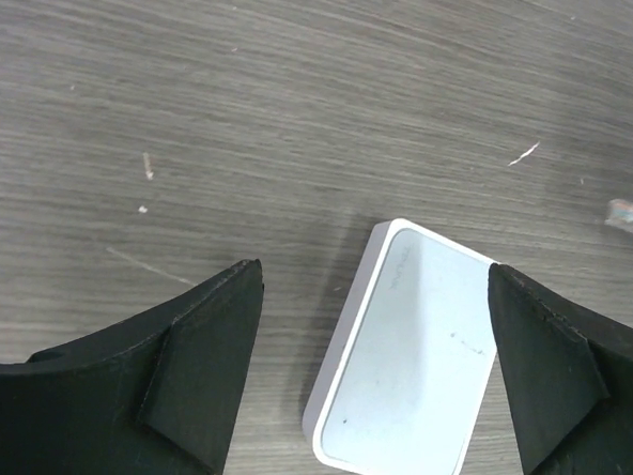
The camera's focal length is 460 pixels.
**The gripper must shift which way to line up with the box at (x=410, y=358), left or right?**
right

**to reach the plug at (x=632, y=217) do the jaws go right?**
yes

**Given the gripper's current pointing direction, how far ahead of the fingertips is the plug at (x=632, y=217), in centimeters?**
5.5 centimeters

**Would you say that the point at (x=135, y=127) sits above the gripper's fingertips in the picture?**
yes

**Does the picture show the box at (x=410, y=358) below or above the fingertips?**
below

